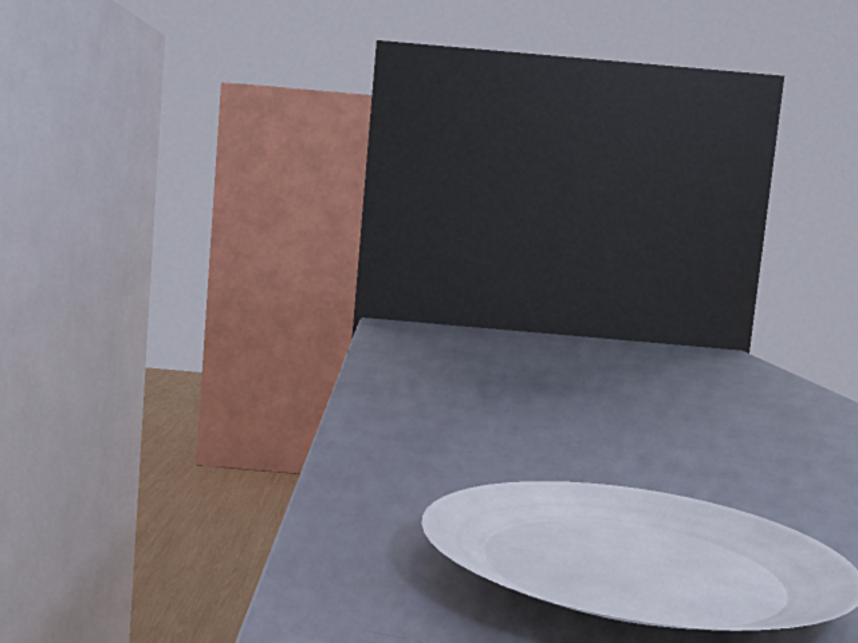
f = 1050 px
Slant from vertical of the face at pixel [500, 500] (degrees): 67 degrees
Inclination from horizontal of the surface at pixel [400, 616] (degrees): 0 degrees
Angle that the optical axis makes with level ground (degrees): 6 degrees
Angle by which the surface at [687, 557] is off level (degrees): 0 degrees
